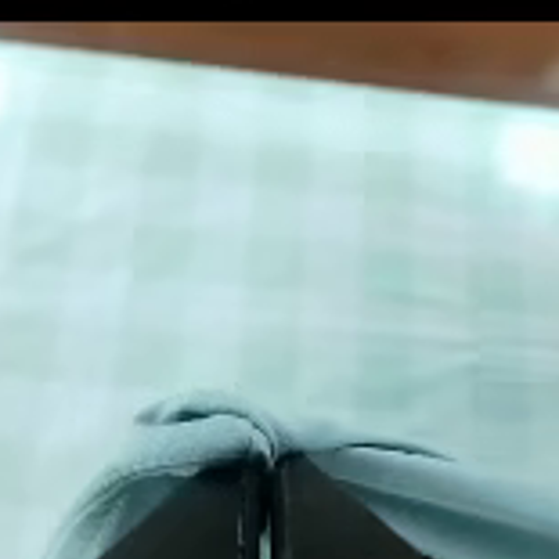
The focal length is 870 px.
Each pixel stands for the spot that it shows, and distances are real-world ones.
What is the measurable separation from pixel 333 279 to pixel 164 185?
0.133 m

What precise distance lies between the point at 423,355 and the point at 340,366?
57 millimetres

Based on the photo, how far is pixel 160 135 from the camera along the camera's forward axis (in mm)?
619

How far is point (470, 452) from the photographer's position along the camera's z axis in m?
0.544

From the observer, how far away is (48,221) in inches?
22.86

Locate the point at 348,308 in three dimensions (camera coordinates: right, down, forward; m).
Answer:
(0.046, 0.019, 0.582)

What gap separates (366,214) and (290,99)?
4.15 inches

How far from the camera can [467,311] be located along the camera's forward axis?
590mm

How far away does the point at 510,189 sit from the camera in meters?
0.641

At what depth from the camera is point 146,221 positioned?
0.589 m

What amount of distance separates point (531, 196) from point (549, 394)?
6.05 inches

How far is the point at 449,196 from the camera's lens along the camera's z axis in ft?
2.077

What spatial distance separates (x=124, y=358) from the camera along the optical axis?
54.5cm

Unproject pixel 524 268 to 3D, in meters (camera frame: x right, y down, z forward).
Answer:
(0.172, -0.008, 0.610)

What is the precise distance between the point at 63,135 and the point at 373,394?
27.9cm

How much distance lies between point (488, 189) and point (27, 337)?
1.121 feet

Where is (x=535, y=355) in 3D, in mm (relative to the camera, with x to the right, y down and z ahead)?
(172, 51, 581)

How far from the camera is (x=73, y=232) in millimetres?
579
